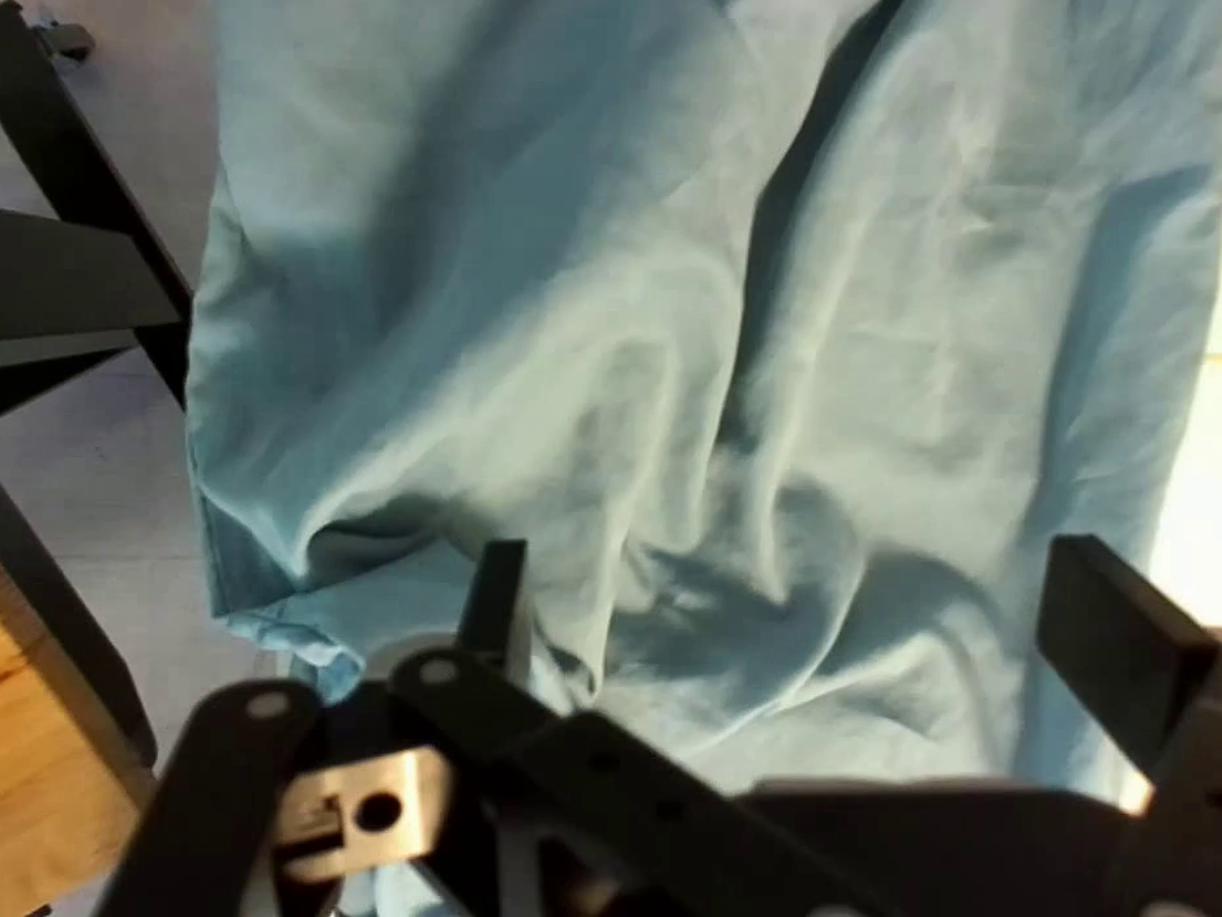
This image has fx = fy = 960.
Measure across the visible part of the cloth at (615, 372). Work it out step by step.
Physical size: about 32.5 cm
Edge pixels: (190, 361), (1194, 389)
Size in pixels = sqrt((1194 - 190)^2 + (389 - 361)^2) = 1004 px
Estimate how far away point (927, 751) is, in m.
0.343
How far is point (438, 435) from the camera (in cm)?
27.2
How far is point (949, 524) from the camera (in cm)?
34.7
